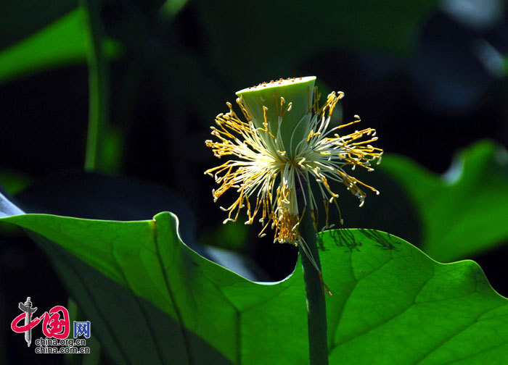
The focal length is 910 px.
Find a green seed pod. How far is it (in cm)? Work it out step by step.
Location: (281, 108)
Edge pixels: (260, 83), (305, 137)
Size in the image = √((305 - 260)² + (137 - 83)²) = 70 px
Real size ≈ 3.2 cm
Distance = focal length × real size / size in the image = 910 × 3.2 / 70 = 41.6 cm
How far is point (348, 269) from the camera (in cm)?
45.2
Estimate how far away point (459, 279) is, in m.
0.45
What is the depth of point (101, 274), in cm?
45.4
